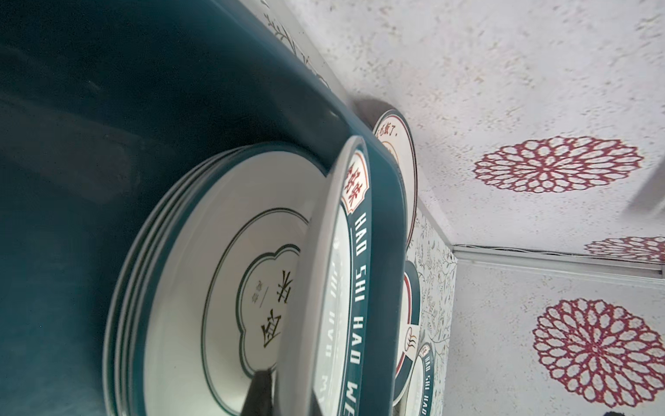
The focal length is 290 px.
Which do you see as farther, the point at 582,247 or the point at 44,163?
the point at 582,247

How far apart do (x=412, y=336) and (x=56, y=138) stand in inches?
19.79

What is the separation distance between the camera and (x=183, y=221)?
0.105 m

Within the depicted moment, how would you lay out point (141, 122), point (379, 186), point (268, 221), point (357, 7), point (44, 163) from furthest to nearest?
point (357, 7)
point (379, 186)
point (268, 221)
point (141, 122)
point (44, 163)

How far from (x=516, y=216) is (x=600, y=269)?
1.012ft

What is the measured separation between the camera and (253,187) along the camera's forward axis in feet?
0.469

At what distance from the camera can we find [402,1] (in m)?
0.250

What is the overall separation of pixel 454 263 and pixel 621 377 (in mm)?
367

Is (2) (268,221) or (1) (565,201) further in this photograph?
(1) (565,201)

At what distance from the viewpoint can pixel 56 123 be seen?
9.4cm

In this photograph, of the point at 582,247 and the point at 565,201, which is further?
the point at 582,247

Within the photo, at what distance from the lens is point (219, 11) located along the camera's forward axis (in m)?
0.085

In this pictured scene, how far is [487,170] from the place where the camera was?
503 mm

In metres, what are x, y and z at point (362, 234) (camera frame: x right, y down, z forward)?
(0.017, 0.016, 0.193)

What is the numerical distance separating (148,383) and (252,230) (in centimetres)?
7.7

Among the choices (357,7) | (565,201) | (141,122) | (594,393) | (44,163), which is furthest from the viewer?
(594,393)

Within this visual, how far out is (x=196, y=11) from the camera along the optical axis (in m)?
0.084

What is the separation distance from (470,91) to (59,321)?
38.2cm

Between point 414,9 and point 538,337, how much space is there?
834 millimetres

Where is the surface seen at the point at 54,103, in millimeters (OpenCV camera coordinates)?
(-103, -37, 93)

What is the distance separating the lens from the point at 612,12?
0.833 feet

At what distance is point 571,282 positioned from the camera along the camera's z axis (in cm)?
82.1

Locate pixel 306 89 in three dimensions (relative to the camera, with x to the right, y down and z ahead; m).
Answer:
(-0.013, -0.047, 0.126)
